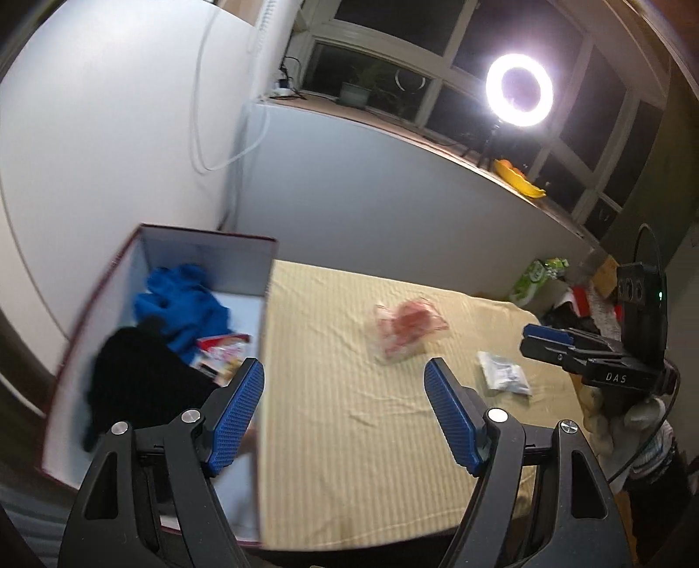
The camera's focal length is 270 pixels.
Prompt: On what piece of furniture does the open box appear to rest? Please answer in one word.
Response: Table

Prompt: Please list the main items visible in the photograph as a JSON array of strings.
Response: ["ring light", "windows", "windowsill", "bananas", "potted plant", "white cable", "open box", "blue cloth", "black fabric item", "pale yellow table covering", "clear packet with pink contents", "small whitish packet", "gripper jaws with blue pads", "hand-held gripper on the right"]

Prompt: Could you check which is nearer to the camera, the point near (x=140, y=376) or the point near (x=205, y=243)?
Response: the point near (x=140, y=376)

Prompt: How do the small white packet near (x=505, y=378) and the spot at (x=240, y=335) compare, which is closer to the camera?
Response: the spot at (x=240, y=335)

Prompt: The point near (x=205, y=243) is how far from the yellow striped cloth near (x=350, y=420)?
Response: 25.8 centimetres

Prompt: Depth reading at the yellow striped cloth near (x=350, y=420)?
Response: 26.9 centimetres

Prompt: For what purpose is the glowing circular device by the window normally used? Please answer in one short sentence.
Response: It is normally used to provide even lighting for photography or video recording.

